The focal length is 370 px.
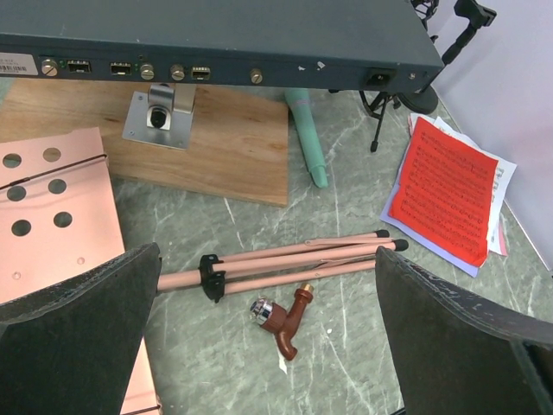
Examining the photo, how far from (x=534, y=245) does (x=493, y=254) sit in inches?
6.86

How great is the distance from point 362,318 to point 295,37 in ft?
1.368

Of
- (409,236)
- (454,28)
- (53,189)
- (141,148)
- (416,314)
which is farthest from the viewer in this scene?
(454,28)

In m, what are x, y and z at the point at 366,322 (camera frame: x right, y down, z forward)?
(0.139, 0.177, 0.570)

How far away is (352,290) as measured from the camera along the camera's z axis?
589 mm

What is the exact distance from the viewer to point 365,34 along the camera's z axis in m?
0.367

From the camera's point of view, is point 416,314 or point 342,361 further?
point 342,361

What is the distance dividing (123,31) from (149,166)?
30.8 centimetres

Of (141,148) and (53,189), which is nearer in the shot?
(53,189)

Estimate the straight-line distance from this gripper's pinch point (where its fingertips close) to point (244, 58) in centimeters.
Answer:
22.0

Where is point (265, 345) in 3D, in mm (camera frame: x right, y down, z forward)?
(-15, 189, 510)

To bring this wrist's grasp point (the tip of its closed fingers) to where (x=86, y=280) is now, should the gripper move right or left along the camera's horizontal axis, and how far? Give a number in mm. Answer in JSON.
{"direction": "left", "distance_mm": 48}

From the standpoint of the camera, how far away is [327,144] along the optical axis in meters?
0.718

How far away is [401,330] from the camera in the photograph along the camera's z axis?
0.115m

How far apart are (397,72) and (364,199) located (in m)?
0.333

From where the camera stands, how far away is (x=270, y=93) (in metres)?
0.733

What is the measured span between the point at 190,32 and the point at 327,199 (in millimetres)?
413

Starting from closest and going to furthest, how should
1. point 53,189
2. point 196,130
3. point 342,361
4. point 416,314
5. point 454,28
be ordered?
1. point 416,314
2. point 53,189
3. point 342,361
4. point 196,130
5. point 454,28

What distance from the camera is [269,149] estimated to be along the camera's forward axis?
0.653 meters

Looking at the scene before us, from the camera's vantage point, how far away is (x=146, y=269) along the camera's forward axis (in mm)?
136

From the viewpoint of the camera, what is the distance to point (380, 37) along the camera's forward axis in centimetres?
37.2

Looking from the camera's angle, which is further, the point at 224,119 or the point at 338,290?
the point at 224,119

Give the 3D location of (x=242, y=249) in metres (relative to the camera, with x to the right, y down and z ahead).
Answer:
(-0.051, 0.063, 0.566)

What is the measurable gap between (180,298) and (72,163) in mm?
218

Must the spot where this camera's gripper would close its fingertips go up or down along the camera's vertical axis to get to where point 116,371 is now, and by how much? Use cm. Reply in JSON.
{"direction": "down", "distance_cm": 3.1}

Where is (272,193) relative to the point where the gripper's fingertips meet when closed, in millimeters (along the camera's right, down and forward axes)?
(-2, -42, 464)

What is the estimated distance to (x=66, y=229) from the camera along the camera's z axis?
0.426 m
